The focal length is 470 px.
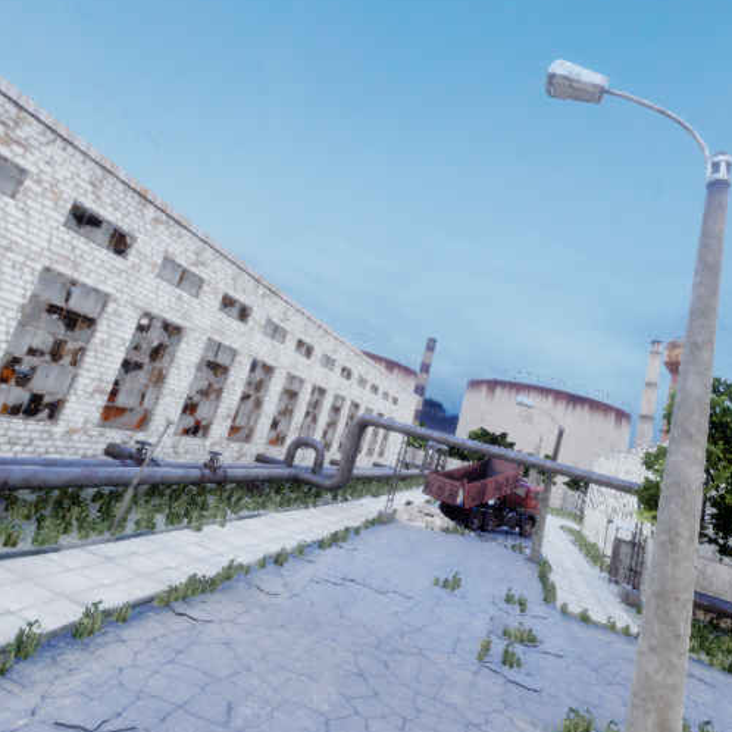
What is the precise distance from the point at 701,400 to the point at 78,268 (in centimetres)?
1926

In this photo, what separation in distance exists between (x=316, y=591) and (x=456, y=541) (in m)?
14.7

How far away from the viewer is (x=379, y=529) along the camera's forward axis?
24.0m

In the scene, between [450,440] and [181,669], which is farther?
[450,440]

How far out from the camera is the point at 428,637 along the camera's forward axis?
1215cm

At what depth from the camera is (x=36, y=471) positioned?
1328 centimetres

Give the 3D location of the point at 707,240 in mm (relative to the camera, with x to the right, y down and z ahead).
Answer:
(4234, -1554, 5433)

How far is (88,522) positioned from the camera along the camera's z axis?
525 inches

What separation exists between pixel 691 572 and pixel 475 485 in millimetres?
26660

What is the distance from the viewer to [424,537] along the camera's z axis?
25.0 metres

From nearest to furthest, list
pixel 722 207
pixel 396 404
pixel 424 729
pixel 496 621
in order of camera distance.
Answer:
pixel 722 207
pixel 424 729
pixel 496 621
pixel 396 404

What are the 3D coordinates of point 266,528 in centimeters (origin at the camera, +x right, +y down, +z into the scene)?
(-368, 609, 1866)

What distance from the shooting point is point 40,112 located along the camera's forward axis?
14.8 m

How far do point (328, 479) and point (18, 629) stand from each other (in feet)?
63.6

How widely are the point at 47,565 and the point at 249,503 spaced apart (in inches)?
431

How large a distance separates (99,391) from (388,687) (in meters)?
16.0

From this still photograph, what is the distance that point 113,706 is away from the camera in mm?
7084

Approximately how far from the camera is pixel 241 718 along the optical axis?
24.5ft

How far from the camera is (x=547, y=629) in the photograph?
49.4 feet

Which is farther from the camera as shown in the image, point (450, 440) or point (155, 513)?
point (450, 440)

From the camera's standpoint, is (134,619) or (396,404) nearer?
(134,619)

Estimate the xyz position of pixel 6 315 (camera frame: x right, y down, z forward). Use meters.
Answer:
(-11.42, -1.68, 15.81)

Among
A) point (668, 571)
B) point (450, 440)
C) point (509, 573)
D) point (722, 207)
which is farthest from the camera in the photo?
point (450, 440)
